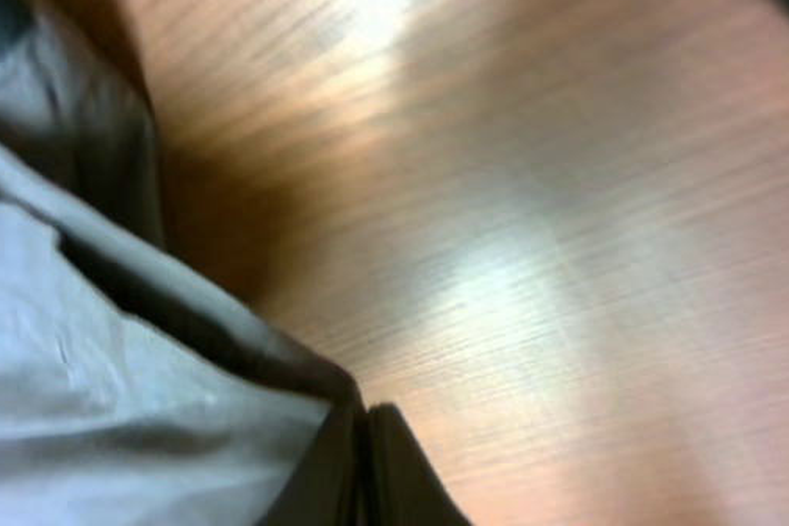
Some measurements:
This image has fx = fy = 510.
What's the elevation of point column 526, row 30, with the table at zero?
0.0 inches
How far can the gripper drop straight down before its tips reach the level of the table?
3.1 inches
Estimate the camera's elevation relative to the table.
5.4 inches
